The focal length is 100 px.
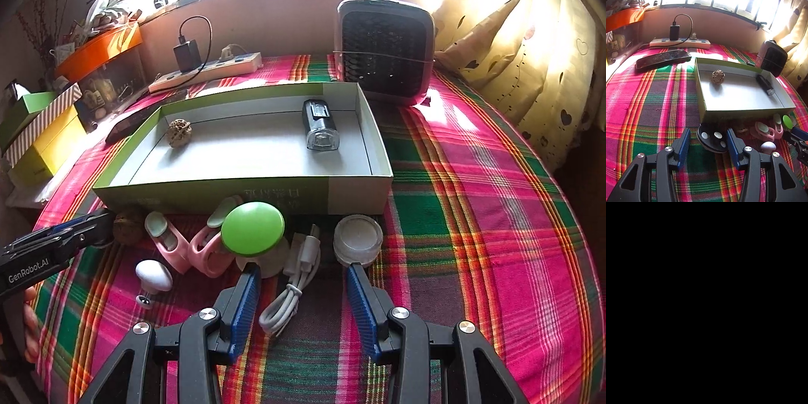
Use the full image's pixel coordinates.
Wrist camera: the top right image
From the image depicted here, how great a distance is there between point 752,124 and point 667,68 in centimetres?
22.3

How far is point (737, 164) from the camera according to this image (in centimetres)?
6.3

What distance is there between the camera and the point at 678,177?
83 mm

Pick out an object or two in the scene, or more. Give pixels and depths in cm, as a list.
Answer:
- walnut (718, 77): 18.2 cm
- round black disc (713, 139): 10.5 cm

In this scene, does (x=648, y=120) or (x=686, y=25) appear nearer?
(x=648, y=120)

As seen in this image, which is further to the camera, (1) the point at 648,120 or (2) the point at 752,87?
(2) the point at 752,87

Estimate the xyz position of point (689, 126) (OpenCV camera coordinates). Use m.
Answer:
(-0.025, 0.036, 0.131)

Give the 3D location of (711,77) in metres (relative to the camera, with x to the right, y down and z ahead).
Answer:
(0.009, -0.048, 0.195)

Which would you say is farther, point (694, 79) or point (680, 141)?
point (694, 79)

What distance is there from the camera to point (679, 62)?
0.794 ft

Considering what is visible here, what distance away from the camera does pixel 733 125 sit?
12.6cm

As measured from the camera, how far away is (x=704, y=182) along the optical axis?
3.31 inches

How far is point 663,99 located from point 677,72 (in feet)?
0.279

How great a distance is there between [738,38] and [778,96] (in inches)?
17.16

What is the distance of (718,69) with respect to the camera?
9.06 inches

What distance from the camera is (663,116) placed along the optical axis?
5.24 inches

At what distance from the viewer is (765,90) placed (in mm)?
232
